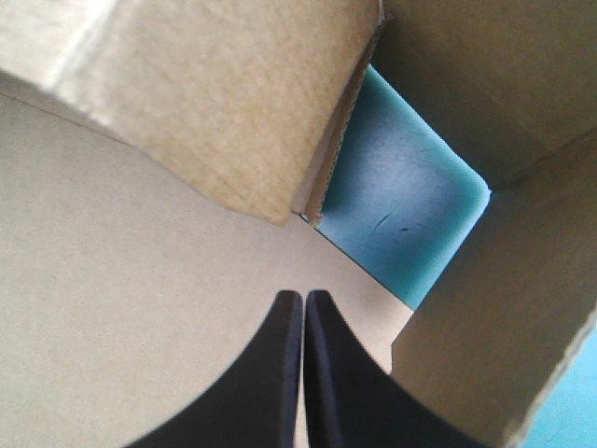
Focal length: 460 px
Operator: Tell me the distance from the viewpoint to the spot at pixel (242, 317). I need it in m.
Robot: 0.284 m.
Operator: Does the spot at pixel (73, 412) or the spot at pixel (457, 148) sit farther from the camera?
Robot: The spot at pixel (73, 412).
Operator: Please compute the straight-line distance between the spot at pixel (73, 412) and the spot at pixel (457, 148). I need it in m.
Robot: 0.293 m.
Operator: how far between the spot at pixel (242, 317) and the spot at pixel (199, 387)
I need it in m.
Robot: 0.052 m.
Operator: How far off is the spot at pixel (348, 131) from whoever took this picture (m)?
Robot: 0.273 m.
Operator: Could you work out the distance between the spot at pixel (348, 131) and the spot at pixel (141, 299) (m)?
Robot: 0.168 m.
